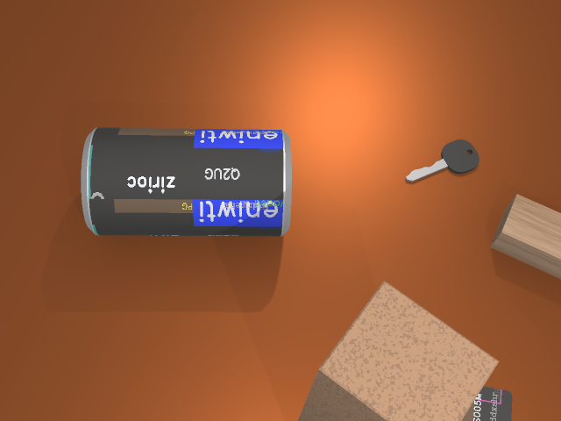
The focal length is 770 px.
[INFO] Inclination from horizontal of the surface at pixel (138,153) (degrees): 4°
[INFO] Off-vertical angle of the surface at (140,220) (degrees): 19°
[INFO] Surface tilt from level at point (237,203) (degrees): 49°
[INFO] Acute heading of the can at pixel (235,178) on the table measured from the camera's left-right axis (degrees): 1°
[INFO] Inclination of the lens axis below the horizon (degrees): 65°
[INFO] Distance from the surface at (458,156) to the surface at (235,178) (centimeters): 17.1 centimeters
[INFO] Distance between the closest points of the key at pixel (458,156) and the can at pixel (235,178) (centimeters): 8.2 centimeters
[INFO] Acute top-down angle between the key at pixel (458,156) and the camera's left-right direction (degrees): 25°
